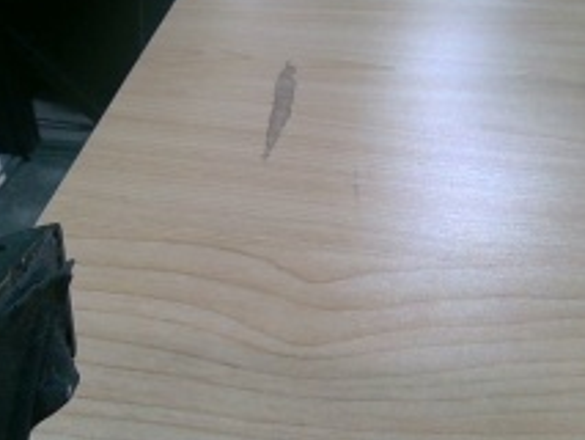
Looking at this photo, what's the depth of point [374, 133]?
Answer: 254 millimetres
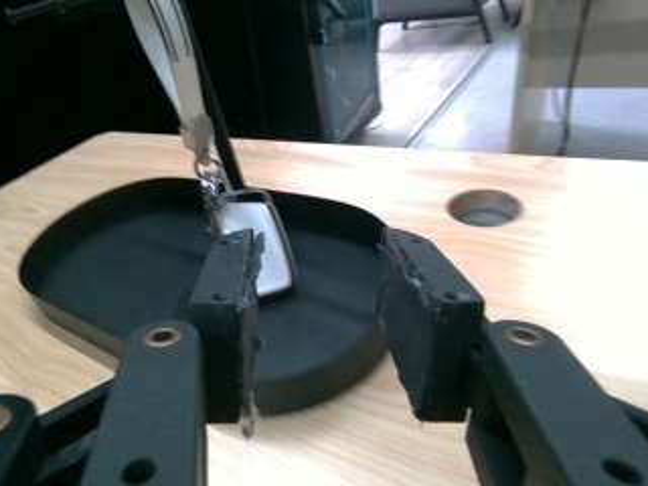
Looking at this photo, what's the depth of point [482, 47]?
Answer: 2787 millimetres
